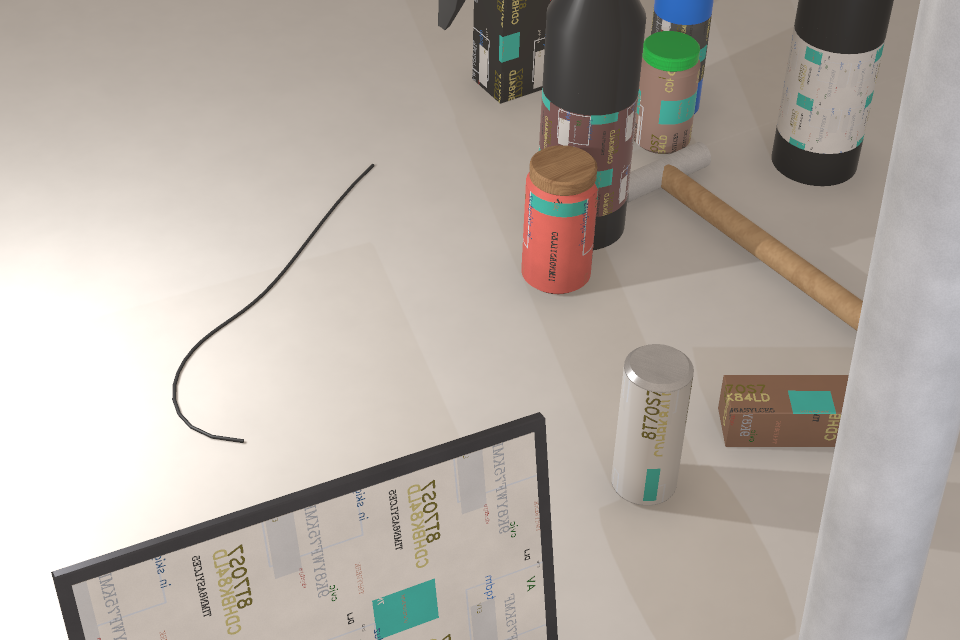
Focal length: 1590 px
Q1. How far off is the can seen at 651,423 from the jar seen at 559,219, in m? A rough figure will do.
A1. Looks like 0.3 metres.

Q2. What's the camera's distance to the can seen at 651,423, in m? A rough figure will do.
A2. Around 1.2 metres.

Q3. How far are the hammer seen at 740,228 and point 673,444 from each other, in m? A rough figure will do.
A3. Close to 0.4 metres.

Q4. In this picture, how far from the camera is the jar seen at 559,219, in m? A rough figure will do.
A4. Estimated at 1.4 metres.

Q5. Which is farther from the spot the photo was taken from, point 673,444 or the hammer seen at 740,228?
A5. The hammer seen at 740,228, by depth.

Q6. Is point 705,19 nearer to the camera than point 303,520, or the other way round?
A6. Point 303,520, it seems.

Q7. What's the distance to point 654,258 from the camera position, in m? A rough figure will do.
A7. Around 1.5 metres.

Q8. farther from camera: point 405,540 or point 764,238?
A8. Point 764,238, I'd say.

